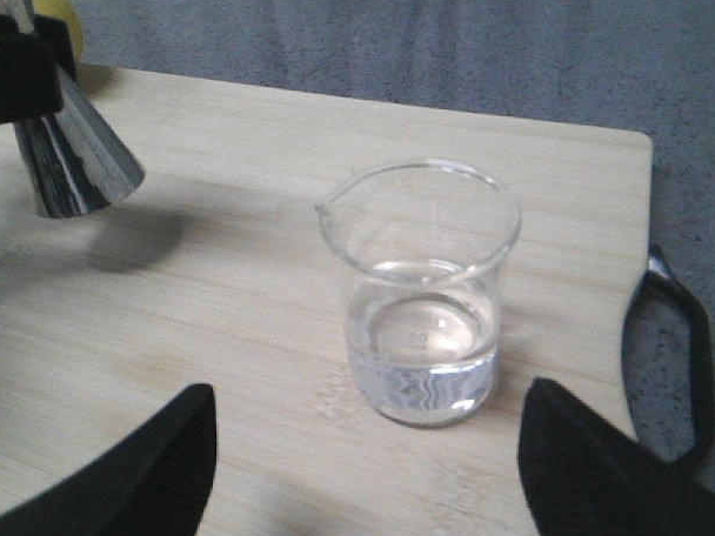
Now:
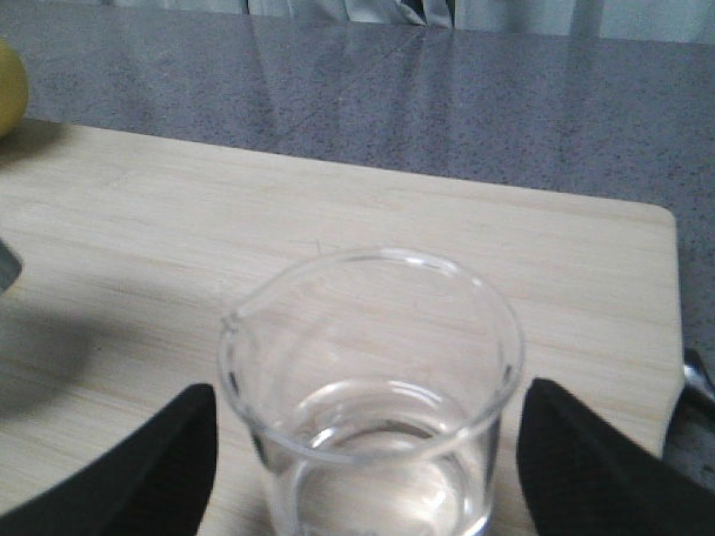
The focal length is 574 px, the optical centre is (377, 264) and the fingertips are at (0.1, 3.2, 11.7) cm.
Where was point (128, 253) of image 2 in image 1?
[194, 178]
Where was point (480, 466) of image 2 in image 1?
[489, 316]
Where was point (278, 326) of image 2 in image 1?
[351, 215]
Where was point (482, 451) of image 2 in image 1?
[491, 306]
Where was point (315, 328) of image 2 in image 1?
[375, 220]
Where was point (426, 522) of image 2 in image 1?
[451, 350]
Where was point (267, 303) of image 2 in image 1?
[343, 198]
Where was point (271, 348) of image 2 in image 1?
[347, 233]
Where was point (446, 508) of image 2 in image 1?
[465, 341]
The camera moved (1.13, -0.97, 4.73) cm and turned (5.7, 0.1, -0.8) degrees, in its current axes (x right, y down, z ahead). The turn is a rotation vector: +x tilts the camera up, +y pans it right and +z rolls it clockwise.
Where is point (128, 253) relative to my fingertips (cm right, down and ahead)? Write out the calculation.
In image 1: (194, 178)
Lens distortion: small
Without the rotation = (194, 178) rotated by (-5.7, -0.1, 0.8) degrees = (196, 233)
Disparity in x = 196 - 128 = 68 px
Pixels from centre = 196 - 377 = -181 px
Depth = (focal length * move right - pixels from centre * move ahead) / disparity = (574 * 1.13 - (-181) * 4.73) / 68 = (648.62 - (-856.13)) / 68 = 1504.75 / 68 = 22.1 cm
Right of the camera = (x - centre x) * depth / focal length = (128 - 377) * 22.1 / 574 = -9.6 cm
Down from the camera = (y - centre y) * depth / focal length = (253 - 264) * 22.1 / 574 = -0.4 cm
Offset = (right, down, depth) - fingertips = (-9.6, -0.4, 22.1) - (0.1, 3.2, 11.7) = (-9.7, -3.6, 10.4) cm
Would closing now pinch that exact spot? no
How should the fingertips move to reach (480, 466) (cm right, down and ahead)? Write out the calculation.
In image 1: (489, 316)
Lens distortion: small
Without the rotation = (489, 316) rotated by (-5.7, -0.1, 0.8) degrees = (488, 376)
Disparity in y = 376 - 466 = -90 px
Pixels from centre = 376 - 264 = 112 px
Depth = (focal length * move down - pixels from centre * move ahead) / disparity = (574 * (-0.97) - 112 * 4.73) / (-90) = (-556.78 - 529.76) / (-90) = -1086.54 / (-90) = 12.1 cm
Right of the camera = (x - centre x) * depth / focal length = (480 - 377) * 12.1 / 574 = 2.2 cm
Down from the camera = (y - centre y) * depth / focal length = (466 - 264) * 12.1 / 574 = 4.3 cm
Offset = (right, down, depth) - fingertips = (2.2, 4.3, 12.1) - (0.1, 3.2, 11.7) = (2.1, 1.1, 0.4) cm
Would closing now pinch that exact spot? maybe
